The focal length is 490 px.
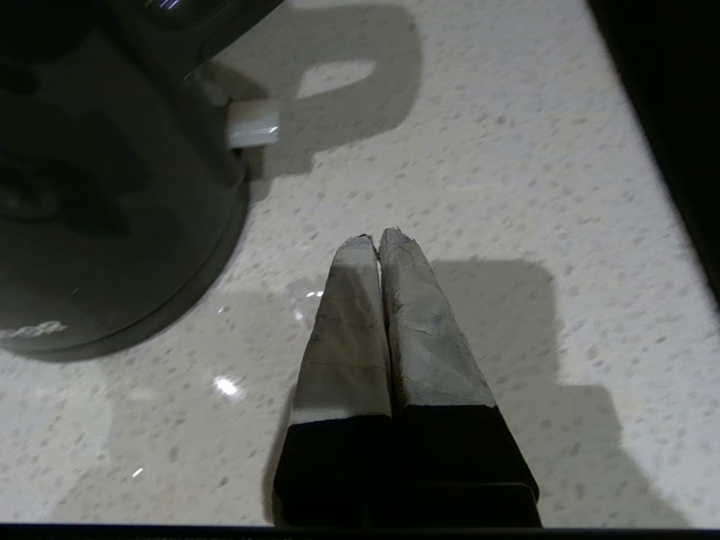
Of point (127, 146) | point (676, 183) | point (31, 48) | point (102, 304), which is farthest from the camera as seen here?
point (676, 183)

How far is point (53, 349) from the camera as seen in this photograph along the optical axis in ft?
0.54

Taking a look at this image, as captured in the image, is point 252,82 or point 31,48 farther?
point 252,82

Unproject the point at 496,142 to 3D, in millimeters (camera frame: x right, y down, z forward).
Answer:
(57, -54, 208)

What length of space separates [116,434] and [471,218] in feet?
0.50

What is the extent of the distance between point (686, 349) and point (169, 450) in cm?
18.1

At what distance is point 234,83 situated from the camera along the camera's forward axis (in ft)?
0.75

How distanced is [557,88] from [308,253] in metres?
0.13

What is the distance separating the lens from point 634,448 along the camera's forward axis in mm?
160

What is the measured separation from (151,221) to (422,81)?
0.14 m

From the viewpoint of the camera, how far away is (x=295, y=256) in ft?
0.63

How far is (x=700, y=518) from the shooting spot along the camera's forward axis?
152 millimetres

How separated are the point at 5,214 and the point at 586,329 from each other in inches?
7.07

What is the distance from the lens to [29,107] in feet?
0.33

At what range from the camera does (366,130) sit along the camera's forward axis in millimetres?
213

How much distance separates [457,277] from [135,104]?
122 mm

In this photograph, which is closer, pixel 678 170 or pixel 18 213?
pixel 18 213

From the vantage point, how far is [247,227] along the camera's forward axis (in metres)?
0.20

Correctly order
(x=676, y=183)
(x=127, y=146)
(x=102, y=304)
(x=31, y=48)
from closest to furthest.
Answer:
(x=31, y=48), (x=127, y=146), (x=102, y=304), (x=676, y=183)

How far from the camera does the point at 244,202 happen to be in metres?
0.20

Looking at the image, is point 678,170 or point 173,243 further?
point 678,170

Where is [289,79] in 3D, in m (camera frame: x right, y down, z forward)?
(-0.033, -0.089, 0.226)

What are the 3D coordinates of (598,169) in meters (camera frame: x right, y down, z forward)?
(0.095, -0.040, 0.201)
